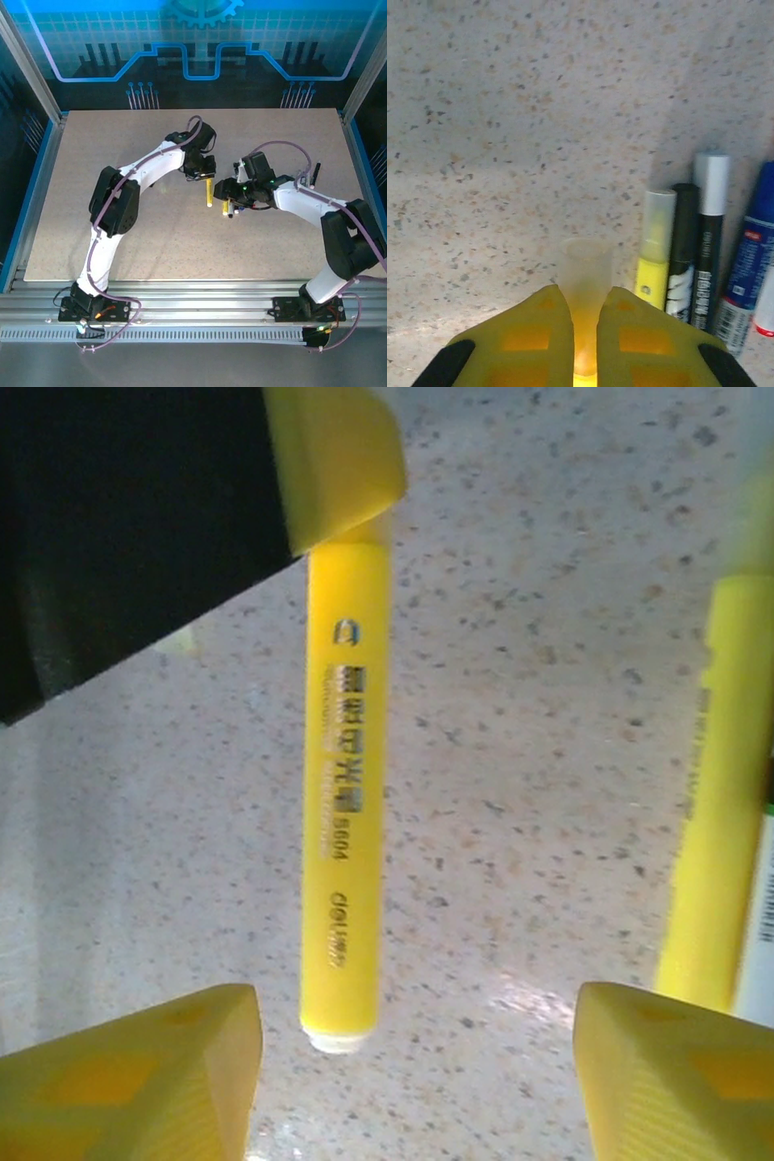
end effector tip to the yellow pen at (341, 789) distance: 4.5 cm
